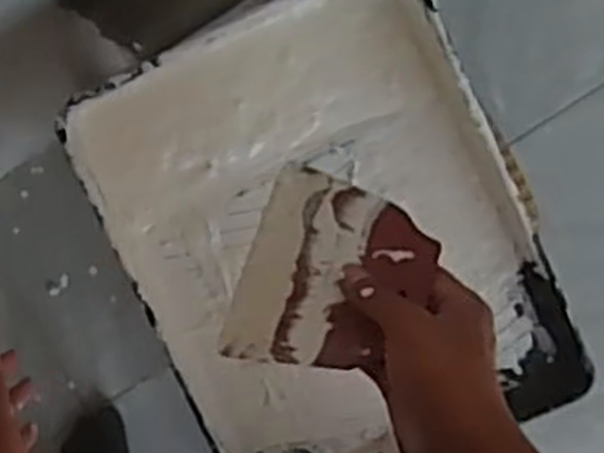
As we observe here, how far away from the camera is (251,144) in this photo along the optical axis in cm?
74.6

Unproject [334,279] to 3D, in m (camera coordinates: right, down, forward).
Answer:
(0.017, 0.030, 0.579)

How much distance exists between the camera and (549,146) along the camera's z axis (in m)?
1.222

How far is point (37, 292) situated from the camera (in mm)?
1189

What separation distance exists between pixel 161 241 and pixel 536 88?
2.076 ft

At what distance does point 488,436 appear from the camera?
50.0 centimetres

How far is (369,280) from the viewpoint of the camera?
56.1 centimetres

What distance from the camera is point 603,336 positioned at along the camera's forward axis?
1.223 m

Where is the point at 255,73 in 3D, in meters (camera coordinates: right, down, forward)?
(-0.035, -0.114, 0.735)

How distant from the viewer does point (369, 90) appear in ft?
2.457

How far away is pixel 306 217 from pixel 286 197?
0.73 inches

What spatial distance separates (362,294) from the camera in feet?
1.826

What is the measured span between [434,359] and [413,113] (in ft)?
0.899

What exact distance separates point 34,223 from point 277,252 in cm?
66.0

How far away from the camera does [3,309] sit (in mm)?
1198

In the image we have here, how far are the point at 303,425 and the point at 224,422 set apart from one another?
0.059 meters

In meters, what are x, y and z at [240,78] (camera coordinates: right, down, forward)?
(-0.046, -0.110, 0.734)
